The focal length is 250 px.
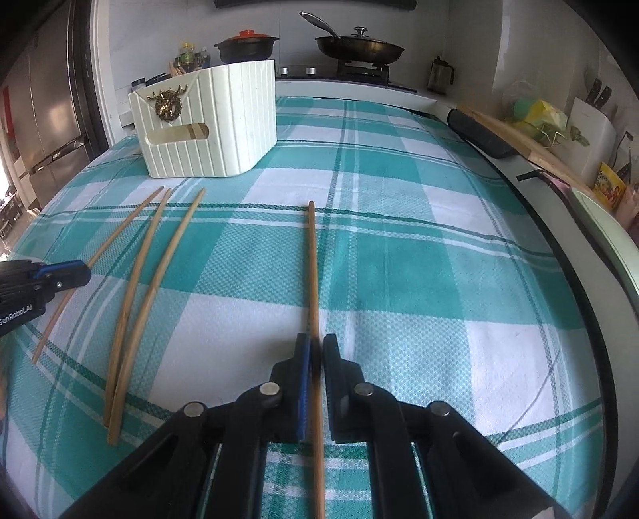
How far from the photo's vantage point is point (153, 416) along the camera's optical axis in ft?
0.307

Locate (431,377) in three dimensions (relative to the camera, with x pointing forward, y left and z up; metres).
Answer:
(0.114, -0.063, -0.055)

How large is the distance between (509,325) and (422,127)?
0.467 m

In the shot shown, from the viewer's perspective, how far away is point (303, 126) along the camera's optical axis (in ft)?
1.186

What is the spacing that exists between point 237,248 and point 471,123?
0.495 m

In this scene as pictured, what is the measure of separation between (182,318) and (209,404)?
0.056 meters

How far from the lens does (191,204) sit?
0.686 feet

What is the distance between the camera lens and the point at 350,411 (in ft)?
0.224

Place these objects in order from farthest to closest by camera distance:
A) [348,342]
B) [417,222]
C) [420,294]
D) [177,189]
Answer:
[177,189] > [417,222] > [420,294] > [348,342]

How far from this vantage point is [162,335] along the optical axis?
125mm

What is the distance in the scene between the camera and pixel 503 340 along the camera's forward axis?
125 mm

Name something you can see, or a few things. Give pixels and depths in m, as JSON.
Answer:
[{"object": "cream utensil holder", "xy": [208, 128], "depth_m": 0.196}, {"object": "table", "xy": [399, 240], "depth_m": 0.182}]

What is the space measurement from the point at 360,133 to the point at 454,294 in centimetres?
31.4

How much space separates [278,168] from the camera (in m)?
0.253

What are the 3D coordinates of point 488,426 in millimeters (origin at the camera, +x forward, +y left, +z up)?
(92, -96, -84)

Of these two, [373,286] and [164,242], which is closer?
[373,286]

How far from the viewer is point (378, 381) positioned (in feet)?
0.374

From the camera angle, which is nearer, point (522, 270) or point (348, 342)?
point (348, 342)
